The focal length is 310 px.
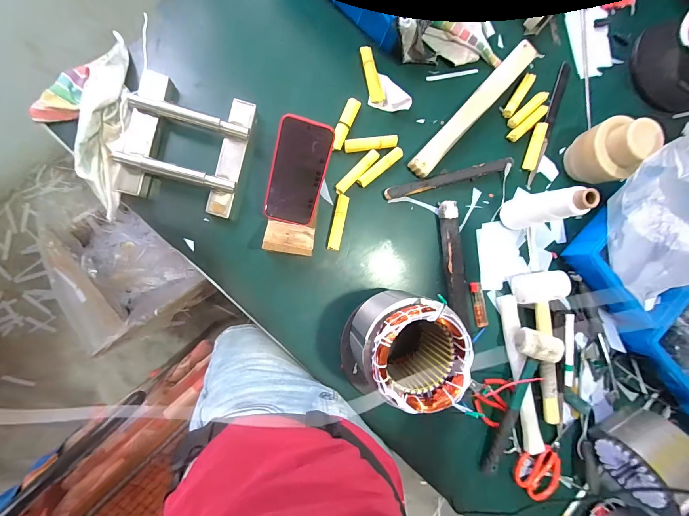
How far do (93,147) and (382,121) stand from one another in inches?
18.90

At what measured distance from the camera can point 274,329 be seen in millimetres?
560

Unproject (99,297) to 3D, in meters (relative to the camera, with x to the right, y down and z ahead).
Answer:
(-0.616, 0.100, 0.787)

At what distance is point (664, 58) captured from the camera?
0.616 m

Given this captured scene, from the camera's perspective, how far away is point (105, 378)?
113.3 cm

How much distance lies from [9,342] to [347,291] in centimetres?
129.5

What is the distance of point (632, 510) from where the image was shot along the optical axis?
60.5 centimetres

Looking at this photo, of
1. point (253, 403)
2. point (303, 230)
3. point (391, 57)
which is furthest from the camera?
point (391, 57)

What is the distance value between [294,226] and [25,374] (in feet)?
4.188

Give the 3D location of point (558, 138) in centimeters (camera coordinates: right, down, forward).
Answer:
(43.3, -24.2, 63.5)

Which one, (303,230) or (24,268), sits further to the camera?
(24,268)

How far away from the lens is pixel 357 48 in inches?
22.18

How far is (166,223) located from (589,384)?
86.5cm

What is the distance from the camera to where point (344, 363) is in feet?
1.829

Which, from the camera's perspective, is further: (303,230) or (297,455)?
(303,230)

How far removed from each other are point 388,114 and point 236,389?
53.4 cm

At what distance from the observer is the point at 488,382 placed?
0.601 metres

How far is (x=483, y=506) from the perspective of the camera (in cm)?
60.6

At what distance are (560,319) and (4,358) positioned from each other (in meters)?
1.687

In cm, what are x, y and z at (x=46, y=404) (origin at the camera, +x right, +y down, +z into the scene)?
(-106.5, 52.5, 112.0)

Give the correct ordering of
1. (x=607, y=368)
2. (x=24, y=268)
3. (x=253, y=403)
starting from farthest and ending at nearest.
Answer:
(x=24, y=268)
(x=607, y=368)
(x=253, y=403)

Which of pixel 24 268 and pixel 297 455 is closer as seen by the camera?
pixel 297 455

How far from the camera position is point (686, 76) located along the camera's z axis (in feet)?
1.983
